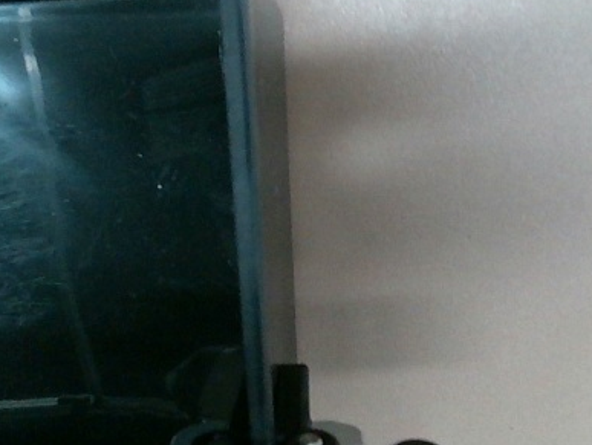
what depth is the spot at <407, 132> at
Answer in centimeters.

Roughly 19.7 centimeters

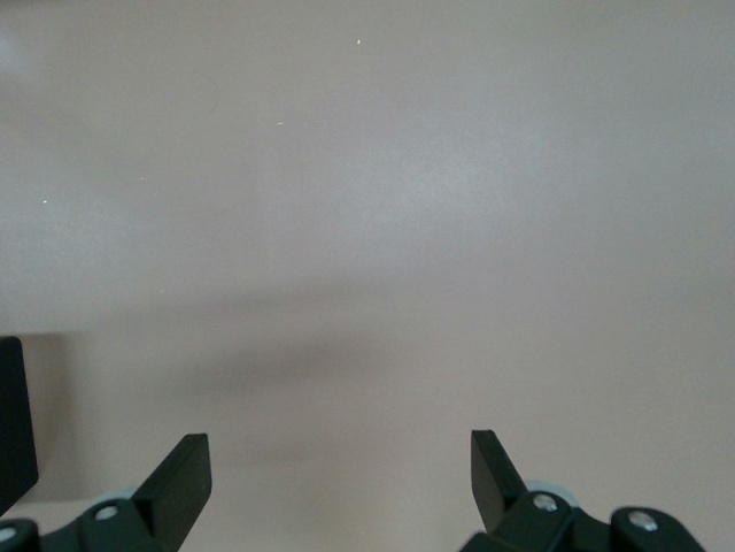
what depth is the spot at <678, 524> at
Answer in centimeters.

Roughly 9.6 centimeters

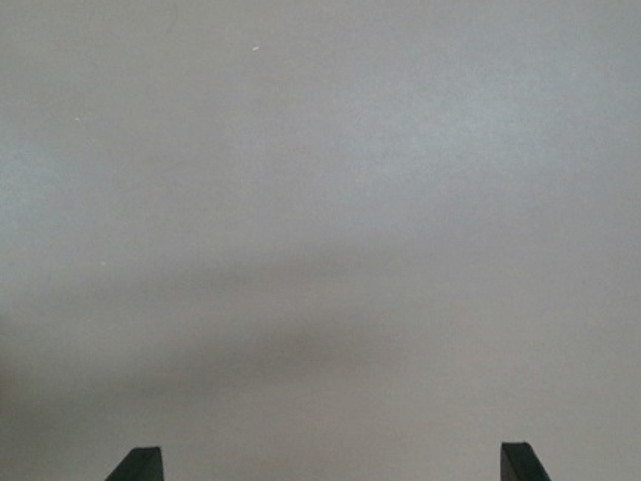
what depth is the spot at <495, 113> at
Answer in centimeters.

Roughly 58.7 centimeters

